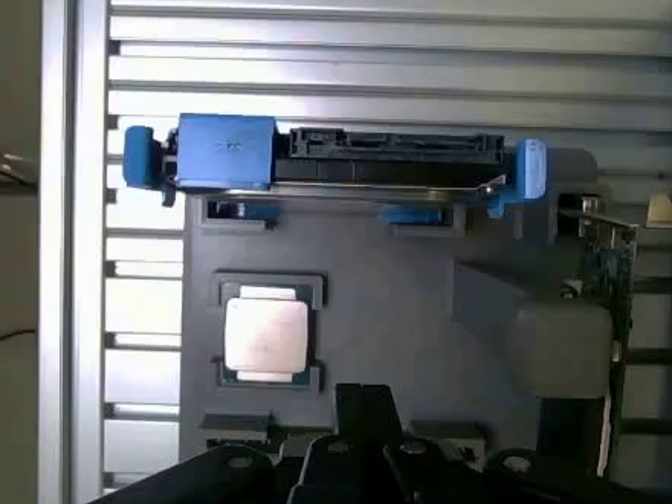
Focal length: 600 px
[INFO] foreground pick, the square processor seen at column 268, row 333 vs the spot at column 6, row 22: square processor seen at column 268, row 333
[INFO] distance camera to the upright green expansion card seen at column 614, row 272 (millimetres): 252
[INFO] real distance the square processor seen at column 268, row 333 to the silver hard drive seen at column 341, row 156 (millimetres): 159
